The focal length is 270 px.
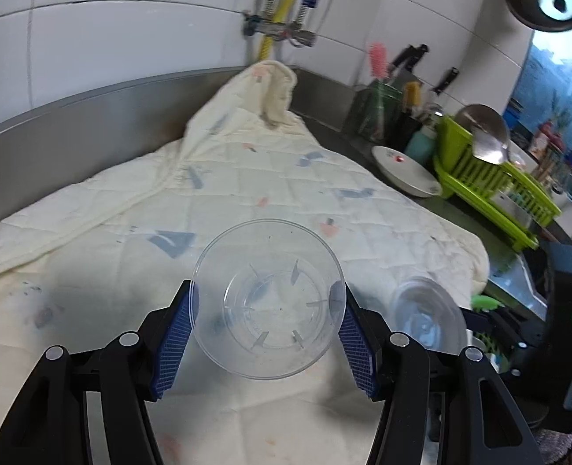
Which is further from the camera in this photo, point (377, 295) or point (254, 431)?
point (377, 295)

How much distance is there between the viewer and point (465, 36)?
1.754 feet

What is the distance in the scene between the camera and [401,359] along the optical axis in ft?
0.24

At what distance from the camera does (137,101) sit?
0.27 meters

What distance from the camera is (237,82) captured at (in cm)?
39.0

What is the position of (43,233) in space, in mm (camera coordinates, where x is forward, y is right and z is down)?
(179, -224, 5)

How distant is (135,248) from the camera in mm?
229

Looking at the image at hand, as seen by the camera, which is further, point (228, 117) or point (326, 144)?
point (326, 144)

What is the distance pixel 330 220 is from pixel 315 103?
0.44 meters

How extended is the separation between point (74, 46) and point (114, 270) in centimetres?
23.1

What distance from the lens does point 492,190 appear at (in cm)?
50.5

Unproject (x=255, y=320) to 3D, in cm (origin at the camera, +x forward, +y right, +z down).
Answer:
(14.6, -1.6, 4.9)

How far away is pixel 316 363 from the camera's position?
207 millimetres

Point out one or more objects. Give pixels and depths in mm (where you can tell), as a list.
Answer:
- clear cup [268, 300]
- quilted cloth [95, 241]: 215 mm

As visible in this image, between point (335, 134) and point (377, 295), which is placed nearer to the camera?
point (377, 295)

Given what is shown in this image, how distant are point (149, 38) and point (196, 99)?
136 mm

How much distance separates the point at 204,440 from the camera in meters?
0.14

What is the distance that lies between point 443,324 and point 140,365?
19.6cm
